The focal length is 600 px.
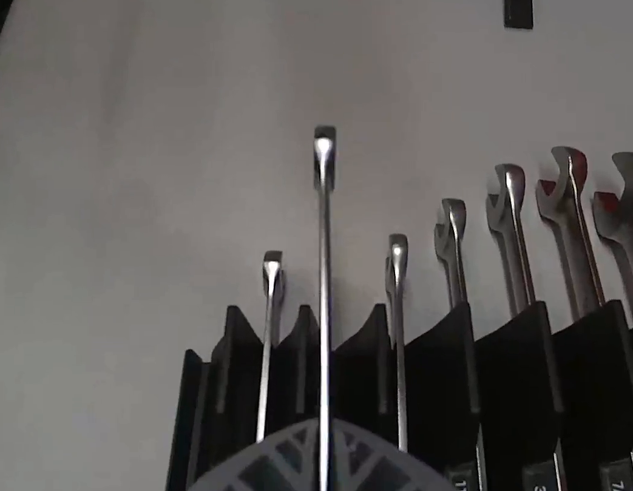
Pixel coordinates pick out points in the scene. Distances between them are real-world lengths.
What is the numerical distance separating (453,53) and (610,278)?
119 mm

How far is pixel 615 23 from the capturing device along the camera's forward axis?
0.825ft

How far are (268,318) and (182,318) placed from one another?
33 mm

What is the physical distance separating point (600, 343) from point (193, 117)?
0.577 feet

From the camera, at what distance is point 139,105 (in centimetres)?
24.8

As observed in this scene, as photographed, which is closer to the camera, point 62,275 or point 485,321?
point 485,321

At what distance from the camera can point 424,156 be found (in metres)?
0.217

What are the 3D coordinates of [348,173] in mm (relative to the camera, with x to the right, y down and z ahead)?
(11, -27, 215)

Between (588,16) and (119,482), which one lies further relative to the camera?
(588,16)

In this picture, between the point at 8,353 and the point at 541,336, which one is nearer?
the point at 541,336

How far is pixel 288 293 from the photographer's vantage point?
189 millimetres

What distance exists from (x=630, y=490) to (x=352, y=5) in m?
0.230

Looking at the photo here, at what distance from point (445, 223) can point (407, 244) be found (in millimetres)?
15

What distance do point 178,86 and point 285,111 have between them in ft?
0.169

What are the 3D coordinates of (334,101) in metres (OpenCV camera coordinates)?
(0.007, -0.058, 0.237)

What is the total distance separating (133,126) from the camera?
0.242 metres

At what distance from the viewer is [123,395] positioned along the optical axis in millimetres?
175

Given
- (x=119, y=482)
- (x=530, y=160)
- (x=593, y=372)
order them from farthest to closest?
(x=530, y=160), (x=119, y=482), (x=593, y=372)

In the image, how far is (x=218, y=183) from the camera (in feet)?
0.718

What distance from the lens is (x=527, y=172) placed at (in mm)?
208

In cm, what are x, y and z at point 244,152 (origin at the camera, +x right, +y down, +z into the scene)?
(-2.8, -3.6, 22.7)

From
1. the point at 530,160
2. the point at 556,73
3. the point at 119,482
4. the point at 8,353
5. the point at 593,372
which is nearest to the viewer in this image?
the point at 593,372

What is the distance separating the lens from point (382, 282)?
7.41 inches
